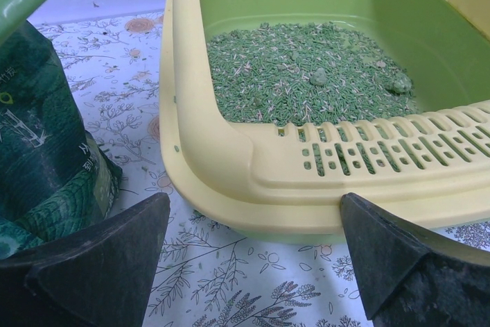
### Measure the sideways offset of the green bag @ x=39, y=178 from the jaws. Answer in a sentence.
Lining my fingers up with the green bag @ x=39, y=178 takes a sideways move of 10.8cm to the left.

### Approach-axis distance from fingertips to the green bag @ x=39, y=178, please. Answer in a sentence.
In the pointing direction, the distance still to close between the jaws and the green bag @ x=39, y=178 is 0.8cm.

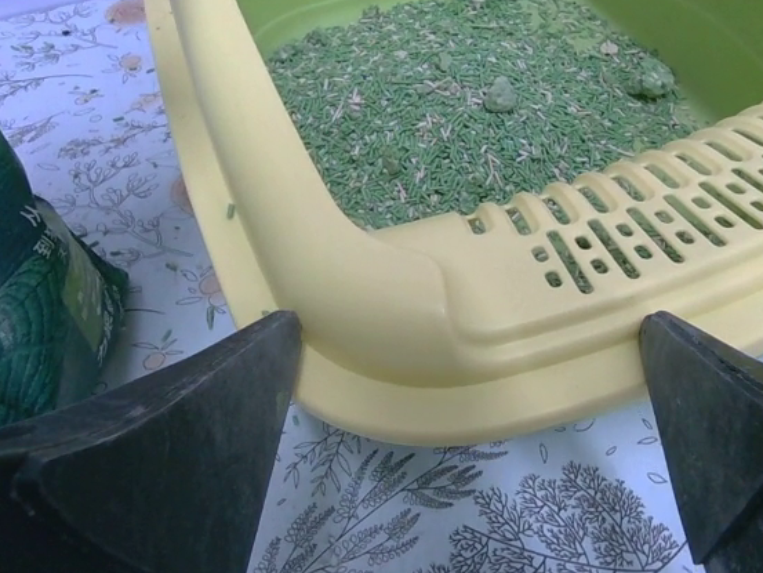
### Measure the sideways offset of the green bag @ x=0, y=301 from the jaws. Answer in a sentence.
Lining my fingers up with the green bag @ x=0, y=301 takes a sideways move of 13.2cm to the left.

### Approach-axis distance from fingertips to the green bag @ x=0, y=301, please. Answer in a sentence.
In the pointing direction, the distance still to close between the jaws and the green bag @ x=0, y=301 is 1.5cm.

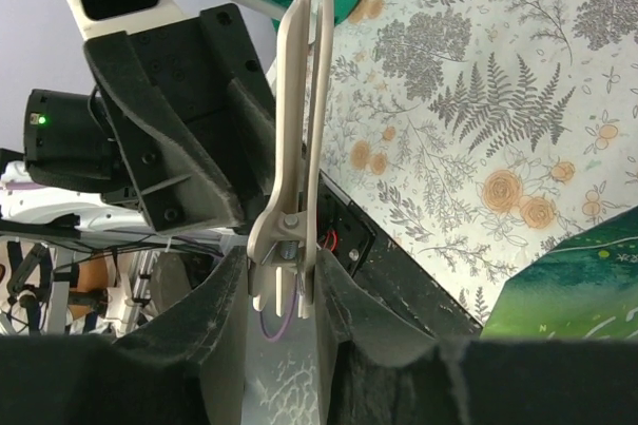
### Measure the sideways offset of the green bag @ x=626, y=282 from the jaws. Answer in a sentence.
Lining my fingers up with the green bag @ x=626, y=282 takes a sideways move of 16.4cm to the right.

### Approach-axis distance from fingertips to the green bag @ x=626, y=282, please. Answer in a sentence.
In the pointing direction, the distance still to close between the jaws and the green bag @ x=626, y=282 is 2.5cm.

